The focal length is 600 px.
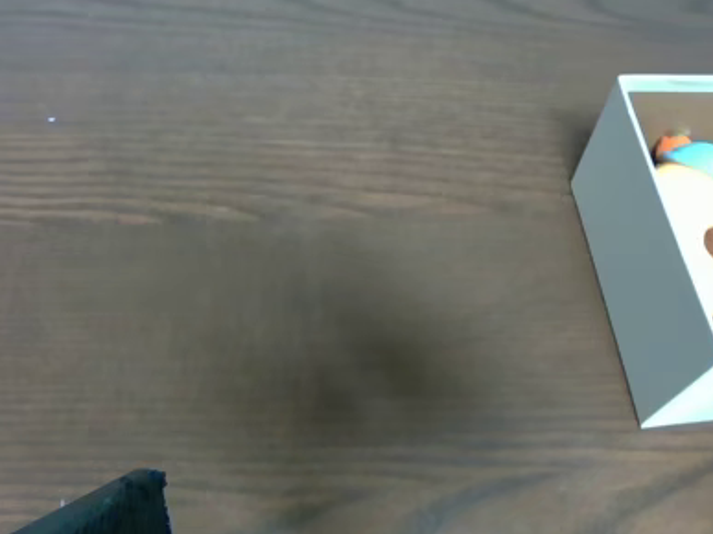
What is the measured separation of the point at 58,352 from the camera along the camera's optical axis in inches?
14.43

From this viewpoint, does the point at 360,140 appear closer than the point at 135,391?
No

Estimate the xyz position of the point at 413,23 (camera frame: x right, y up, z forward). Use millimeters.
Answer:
(51, 213, 528)

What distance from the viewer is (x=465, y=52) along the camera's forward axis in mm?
508

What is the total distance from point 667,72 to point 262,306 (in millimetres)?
401

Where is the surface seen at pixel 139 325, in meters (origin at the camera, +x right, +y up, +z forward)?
(-0.126, -0.035, 0.375)

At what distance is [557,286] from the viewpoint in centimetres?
38.4

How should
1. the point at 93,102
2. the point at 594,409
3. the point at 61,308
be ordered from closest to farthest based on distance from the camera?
the point at 594,409 → the point at 61,308 → the point at 93,102

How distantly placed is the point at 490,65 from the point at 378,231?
7.78 inches

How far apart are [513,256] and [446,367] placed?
9.5 cm

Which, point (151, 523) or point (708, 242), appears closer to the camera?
point (151, 523)

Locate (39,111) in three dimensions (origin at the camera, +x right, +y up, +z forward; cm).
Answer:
(-22.4, 11.1, 47.0)

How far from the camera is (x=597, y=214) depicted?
37.9 centimetres

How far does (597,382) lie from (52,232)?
0.356m

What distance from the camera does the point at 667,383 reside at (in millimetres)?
295

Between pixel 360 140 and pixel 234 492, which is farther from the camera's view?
pixel 360 140

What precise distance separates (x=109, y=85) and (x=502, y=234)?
12.37 inches

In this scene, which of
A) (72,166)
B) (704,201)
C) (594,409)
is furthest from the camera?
(72,166)

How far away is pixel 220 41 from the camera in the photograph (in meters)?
0.513

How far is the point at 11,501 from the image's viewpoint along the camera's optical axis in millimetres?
322

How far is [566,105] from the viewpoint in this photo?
0.475 metres

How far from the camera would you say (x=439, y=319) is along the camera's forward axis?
0.373 meters

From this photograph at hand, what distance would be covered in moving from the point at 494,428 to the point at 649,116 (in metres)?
0.219
